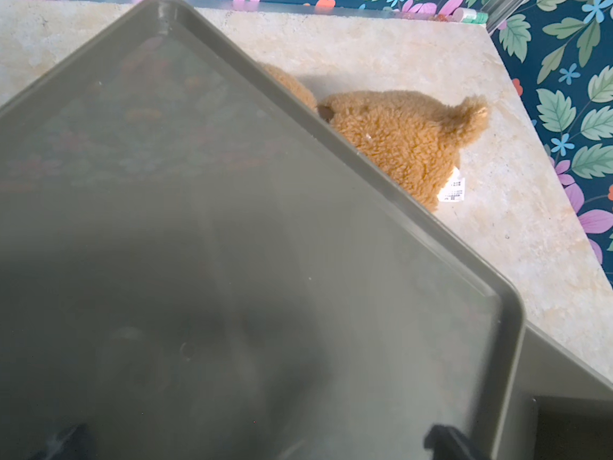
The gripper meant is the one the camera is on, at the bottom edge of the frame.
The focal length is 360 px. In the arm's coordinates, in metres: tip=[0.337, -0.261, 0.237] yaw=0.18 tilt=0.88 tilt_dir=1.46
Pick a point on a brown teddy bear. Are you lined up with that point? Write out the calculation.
Brown teddy bear: at (405, 130)
Going straight down, the gripper lands at: (234, 431)
Offset right in the image ≈ 0.145 m
Offset up in the image ≈ 0.190 m
Image right, in the arm's axes = (cos(yaw), sin(yaw)) = (cos(0.18), sin(0.18)) = (0.984, 0.179)
Image up, in the arm's axes = (-sin(yaw), cos(yaw)) = (-0.179, 0.984)
Move = offset right × image right + offset up × image up = 0.145 × (0.984, 0.179) + 0.190 × (-0.179, 0.984) = (0.109, 0.213) m
Target = tip + move = (0.337, -0.261) + (0.109, 0.213) = (0.446, -0.048) m
Length of the move = √(0.109² + 0.213²) = 0.239 m
Lined up (within 0.02 m)? 0.239 ≥ 0.02, so no
